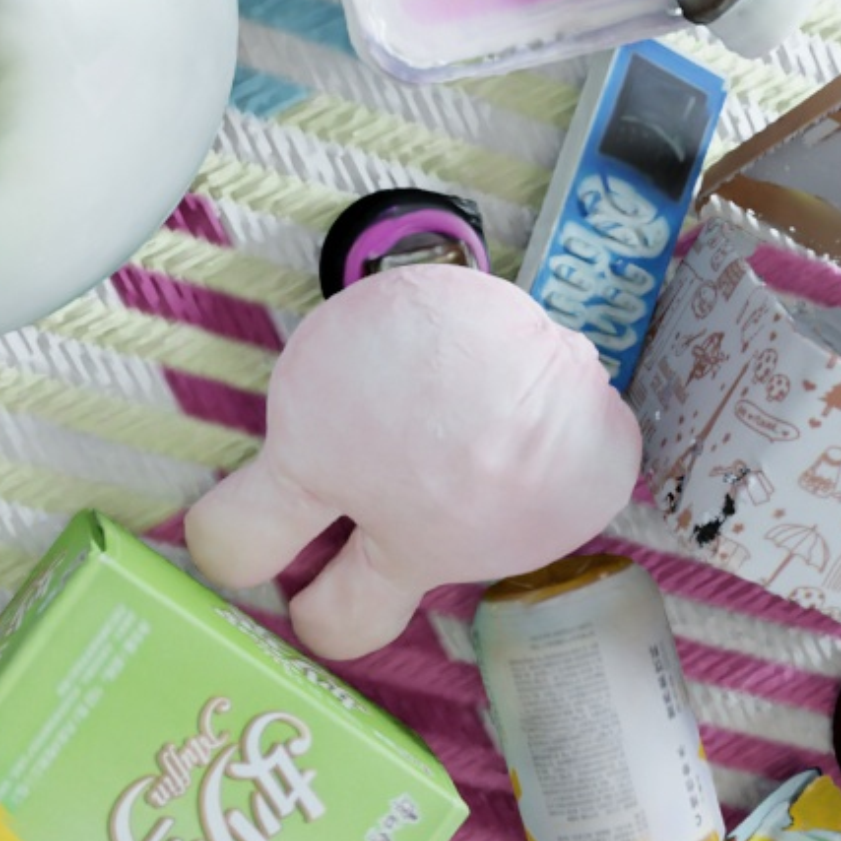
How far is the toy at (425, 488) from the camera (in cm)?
58.9
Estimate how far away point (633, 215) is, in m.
0.60
